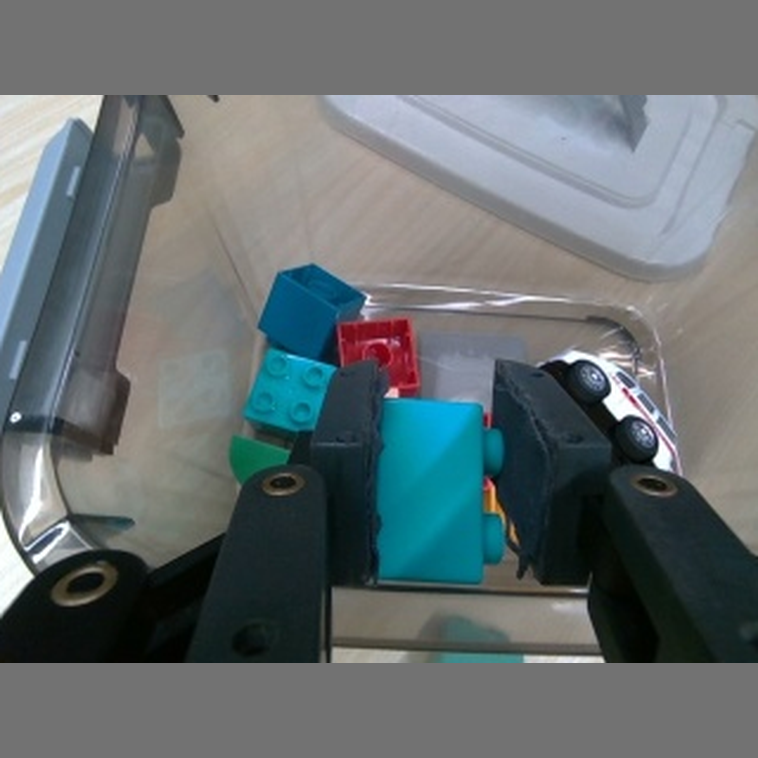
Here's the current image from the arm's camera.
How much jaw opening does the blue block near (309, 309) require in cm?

3.1 cm

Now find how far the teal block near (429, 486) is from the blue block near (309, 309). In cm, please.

13.9 cm

